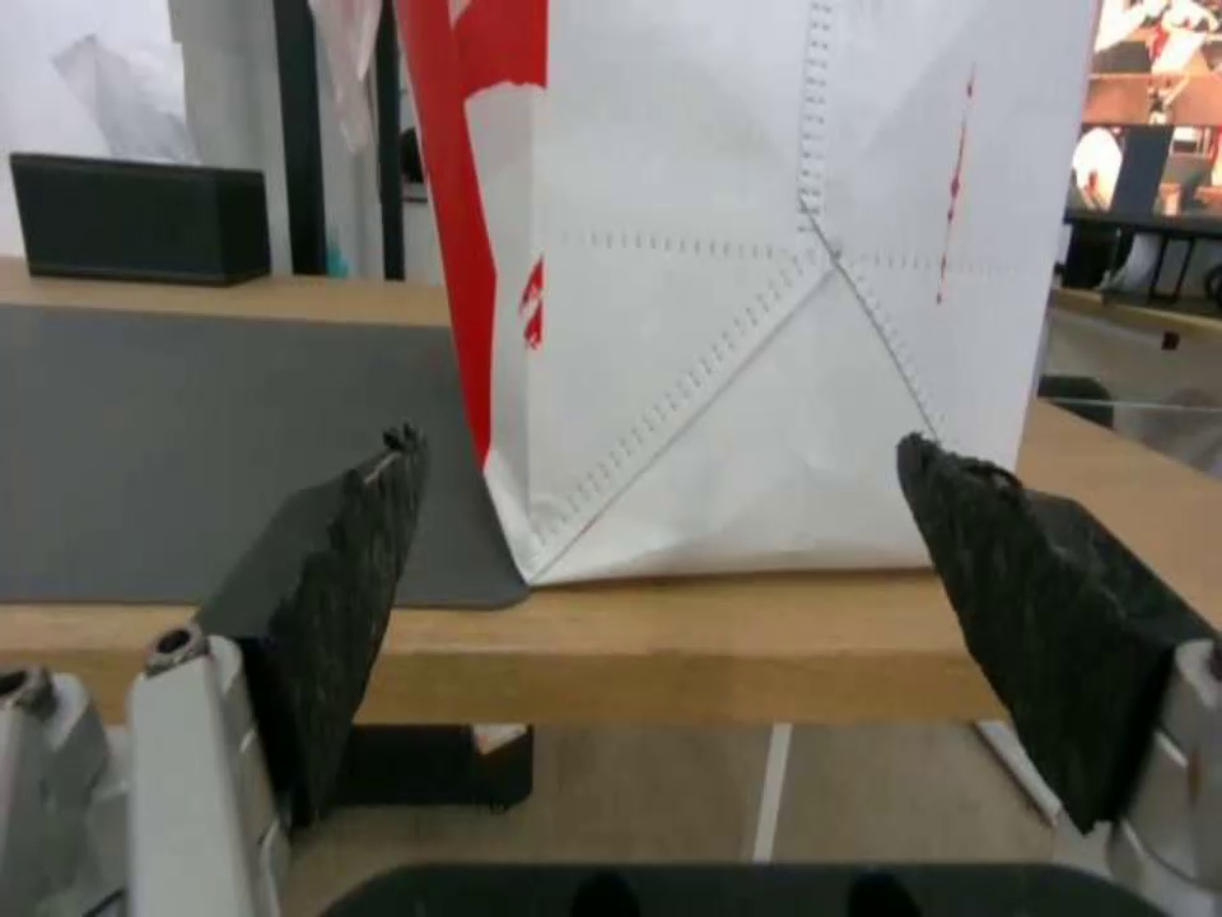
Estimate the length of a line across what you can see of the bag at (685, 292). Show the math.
Real size ≈ 22.4 cm
Edge pixels: (453, 292), (1049, 292)
Apparent size = 1049 − 453 = 596 px
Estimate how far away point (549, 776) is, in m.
1.27
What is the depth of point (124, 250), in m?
0.68
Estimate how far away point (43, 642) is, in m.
0.19
